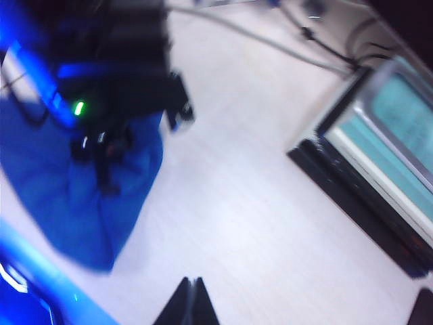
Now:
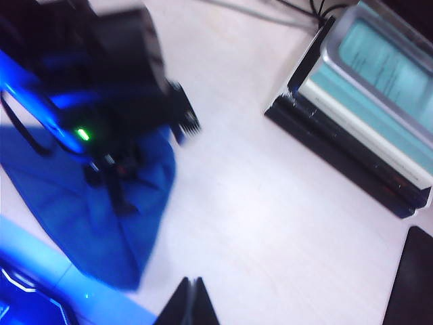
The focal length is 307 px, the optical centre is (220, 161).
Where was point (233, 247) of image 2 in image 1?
[239, 288]
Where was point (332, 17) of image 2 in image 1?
[369, 67]
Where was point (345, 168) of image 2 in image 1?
[362, 221]
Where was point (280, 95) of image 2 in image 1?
[306, 138]
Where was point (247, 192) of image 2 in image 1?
[260, 232]
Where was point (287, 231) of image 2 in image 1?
[296, 279]
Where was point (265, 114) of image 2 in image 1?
[287, 153]
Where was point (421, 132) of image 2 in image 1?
out of view
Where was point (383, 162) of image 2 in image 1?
[403, 220]
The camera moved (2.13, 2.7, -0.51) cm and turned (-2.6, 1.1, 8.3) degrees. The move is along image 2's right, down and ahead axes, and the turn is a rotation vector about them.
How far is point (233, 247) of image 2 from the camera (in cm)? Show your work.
In image 1: (239, 288)
Lens distortion: small
With the camera's turn undone = (239, 288) rotated by (2.6, -1.1, -8.3) degrees = (250, 268)
Disparity in y = 268 - 247 = 21 px
Pixels from centre = 268 - 161 = 107 px
Depth = (focal length × move down - pixels from centre × move ahead) / disparity = (307 × 2.7 - 107 × (-0.51)) / 21 = (828.9 - (-54.57)) / 21 = 883.47 / 21 = 42.1 cm
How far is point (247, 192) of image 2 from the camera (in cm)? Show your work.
In image 1: (260, 232)
Lens distortion: small
With the camera's turn undone = (260, 232) rotated by (2.6, -1.1, -8.3) degrees = (262, 211)
Disparity in y = 211 - 192 = 19 px
Pixels from centre = 211 - 161 = 50 px
Depth = (focal length × move down - pixels from centre × move ahead) / disparity = (307 × 2.7 - 50 × (-0.51)) / 19 = (828.9 - (-25.5)) / 19 = 854.4 / 19 = 45.0 cm
